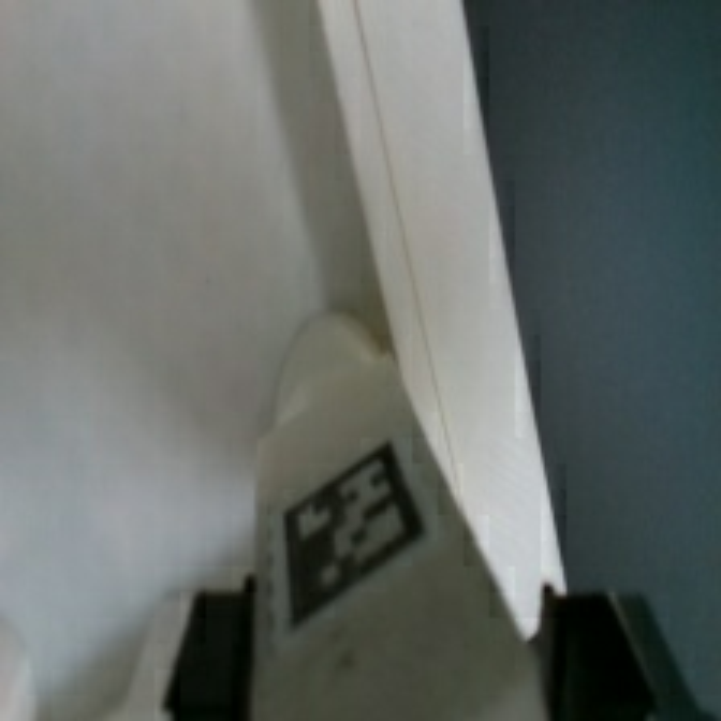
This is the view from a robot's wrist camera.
Question: Who's farther from the camera here, the panel at (130, 323) or the point at (362, 516)?
Answer: The panel, I'd say.

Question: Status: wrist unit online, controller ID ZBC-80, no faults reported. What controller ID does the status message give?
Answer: The controller ID is ZBC-80.

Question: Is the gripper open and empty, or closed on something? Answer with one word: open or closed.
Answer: Closed

Question: I want to know how far the surface at (323, 619) is from the camera. Measure in cm.
Answer: Roughly 7.7 centimetres.

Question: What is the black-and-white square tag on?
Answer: The tag is on the pale piece with a rounded end at the bottom centre.

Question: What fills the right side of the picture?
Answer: A plain, dark blue-grey surface is on the right side.

